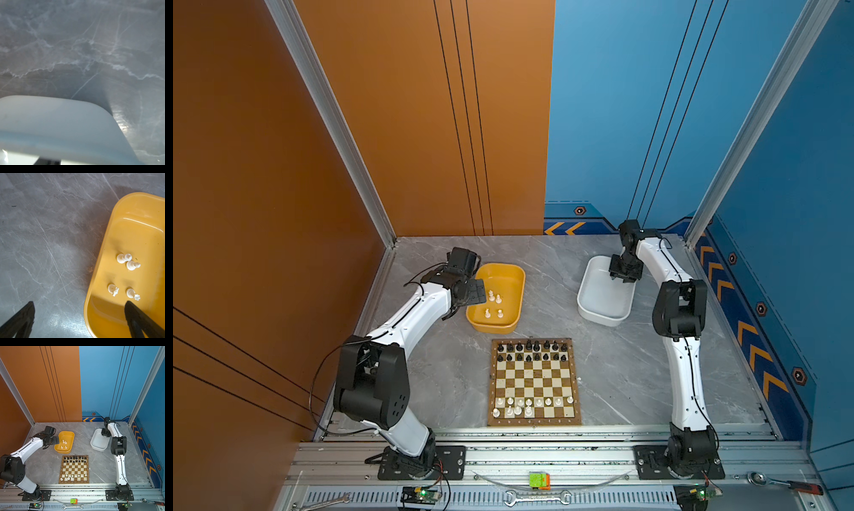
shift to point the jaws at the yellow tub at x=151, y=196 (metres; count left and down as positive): -0.13, -0.10
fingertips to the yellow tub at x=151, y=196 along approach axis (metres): 0.12
